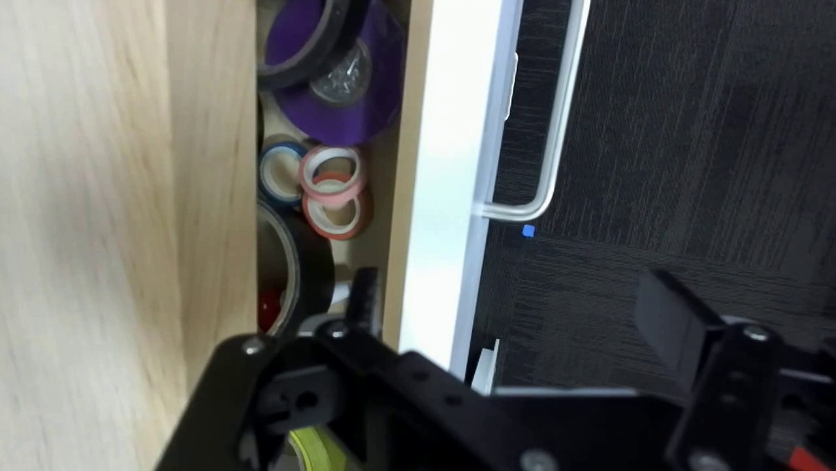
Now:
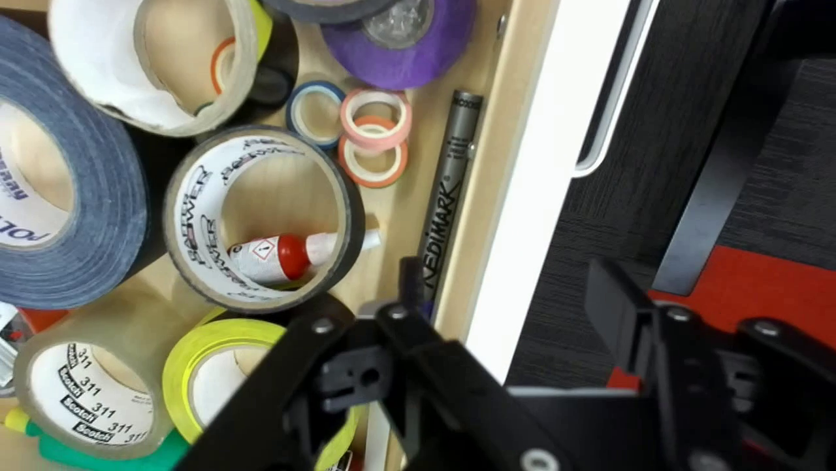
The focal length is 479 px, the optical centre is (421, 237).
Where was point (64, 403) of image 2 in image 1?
out of view
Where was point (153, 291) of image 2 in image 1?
hidden
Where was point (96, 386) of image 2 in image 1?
out of view
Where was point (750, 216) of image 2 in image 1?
out of view
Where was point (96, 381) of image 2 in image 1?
out of view
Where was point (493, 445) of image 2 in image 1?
on the gripper
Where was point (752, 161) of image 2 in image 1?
out of view
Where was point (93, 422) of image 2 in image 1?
out of view
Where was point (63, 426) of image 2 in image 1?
out of view
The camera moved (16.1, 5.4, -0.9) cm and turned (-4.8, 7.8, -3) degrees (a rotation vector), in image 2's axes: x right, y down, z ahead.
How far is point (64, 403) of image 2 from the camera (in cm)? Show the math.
In image 1: out of view, so can't triangulate
Depth by eye ≈ 30.3 cm
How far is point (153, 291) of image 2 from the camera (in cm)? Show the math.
In image 1: hidden, so can't triangulate
Depth by eye ≈ 31.0 cm
